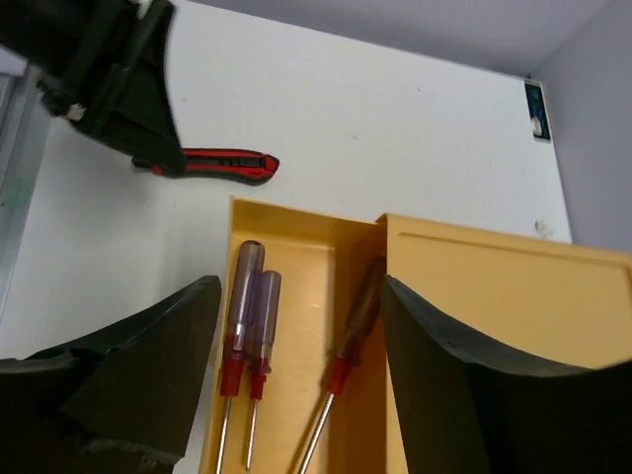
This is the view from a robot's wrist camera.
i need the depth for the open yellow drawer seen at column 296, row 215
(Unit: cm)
about 25.6 cm

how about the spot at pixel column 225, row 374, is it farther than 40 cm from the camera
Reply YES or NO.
NO

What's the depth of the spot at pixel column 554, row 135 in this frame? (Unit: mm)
about 627 mm

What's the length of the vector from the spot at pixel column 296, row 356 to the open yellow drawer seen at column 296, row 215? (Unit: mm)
about 98 mm

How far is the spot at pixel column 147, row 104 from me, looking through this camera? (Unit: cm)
about 26.4 cm

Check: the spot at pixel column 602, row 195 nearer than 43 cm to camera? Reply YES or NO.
NO

